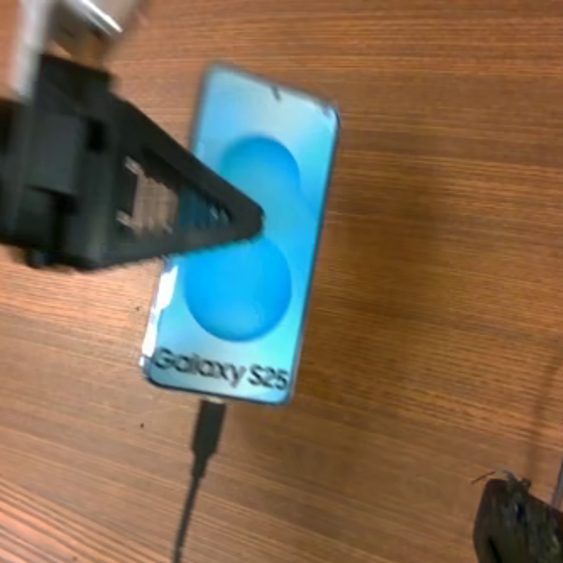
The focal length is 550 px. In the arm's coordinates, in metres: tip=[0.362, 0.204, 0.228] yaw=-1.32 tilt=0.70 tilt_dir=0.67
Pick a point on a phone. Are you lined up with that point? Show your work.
Phone: at (230, 296)
Spot straight below the gripper: (364, 443)
Offset right in the picture ≈ -0.046 m
Offset up in the picture ≈ 0.067 m
Picture right, in the arm's axes = (cos(yaw), sin(yaw)) = (cos(-1.32), sin(-1.32)) = (0.248, -0.969)
Picture up, in the arm's axes = (-sin(yaw), cos(yaw)) = (0.969, 0.248)
Move = offset right * picture right + offset up * picture up = -0.046 * (0.248, -0.969) + 0.067 * (0.969, 0.248) = (0.054, 0.061) m
Goal = tip + move = (0.362, 0.204) + (0.054, 0.061) = (0.416, 0.265) m
Length of the move = sqrt(0.054^2 + 0.061^2) = 0.081 m
Lined up (within 0.02 m)? 0.081 >= 0.02, so no
